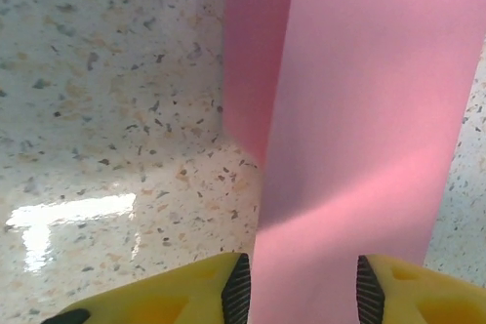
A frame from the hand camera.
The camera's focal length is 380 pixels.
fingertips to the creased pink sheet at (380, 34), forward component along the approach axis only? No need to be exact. 0.05 meters
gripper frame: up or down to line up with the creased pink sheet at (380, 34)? up
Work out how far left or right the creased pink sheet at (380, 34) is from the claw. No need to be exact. 0.02 meters to the right
